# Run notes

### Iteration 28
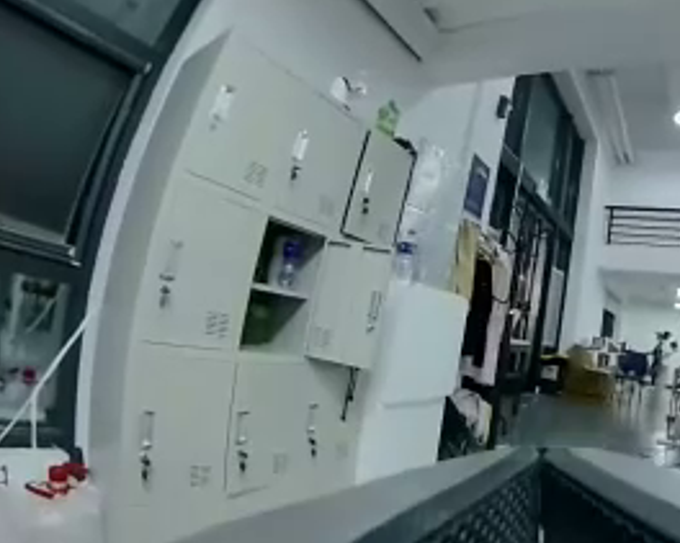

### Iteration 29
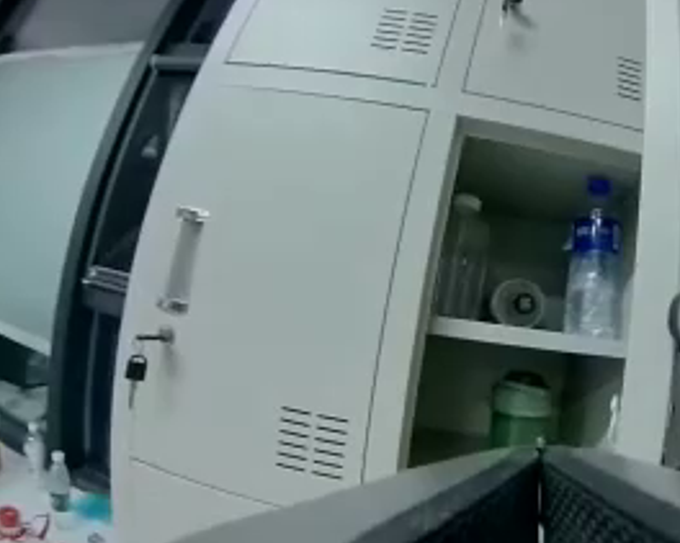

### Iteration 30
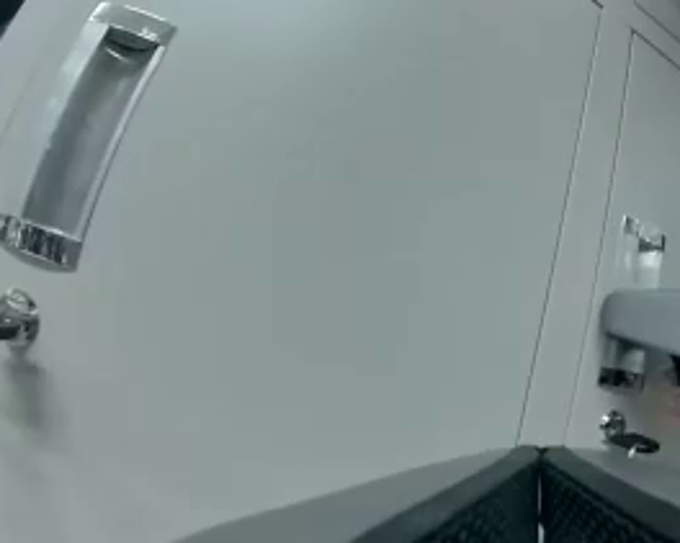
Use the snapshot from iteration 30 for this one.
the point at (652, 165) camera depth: 0.2 meters
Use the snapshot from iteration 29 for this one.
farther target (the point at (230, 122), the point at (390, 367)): The point at (230, 122)
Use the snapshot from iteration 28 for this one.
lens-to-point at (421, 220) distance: 1.8 meters
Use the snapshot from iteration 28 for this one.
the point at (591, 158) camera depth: 4.7 meters
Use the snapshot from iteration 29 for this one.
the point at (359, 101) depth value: 0.4 meters
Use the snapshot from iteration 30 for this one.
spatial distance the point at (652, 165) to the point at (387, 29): 0.2 meters
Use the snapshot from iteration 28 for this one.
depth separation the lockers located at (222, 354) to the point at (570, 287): 3.3 meters
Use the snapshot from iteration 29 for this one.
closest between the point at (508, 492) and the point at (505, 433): The point at (508, 492)
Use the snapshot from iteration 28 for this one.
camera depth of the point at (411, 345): 1.6 meters
